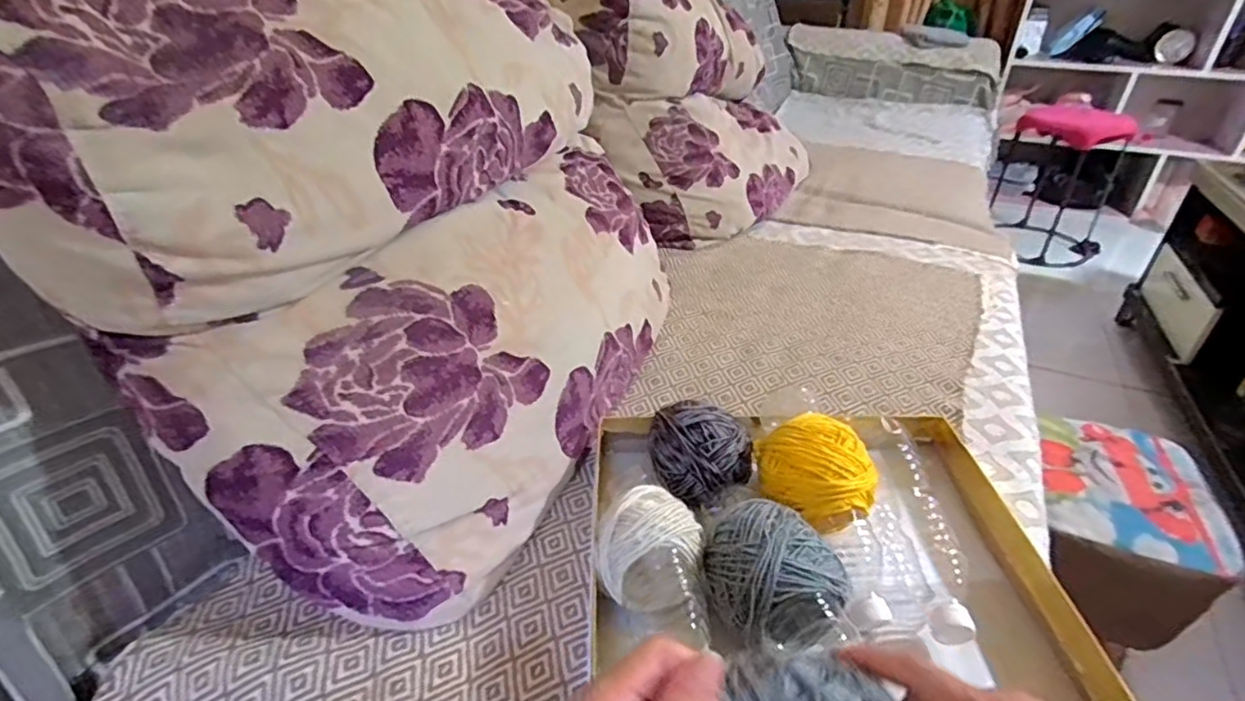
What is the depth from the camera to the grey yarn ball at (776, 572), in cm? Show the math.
Edges: (703, 583), (851, 583)
Actual size parallel to the image plane ~ 11.2 cm
Apparent size = 851 - 703 = 148 px
Focal length ~ 610 px
Depth = focal length * actual size / apparent size = 610 * 11.2 / 148 = 46.2 cm
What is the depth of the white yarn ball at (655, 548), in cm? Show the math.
Edges: (648, 484), (648, 612)
Actual size parallel to the image plane ~ 10.1 cm
Apparent size = 612 - 484 = 128 px
Depth = focal length * actual size / apparent size = 610 * 10.1 / 128 = 48.1 cm
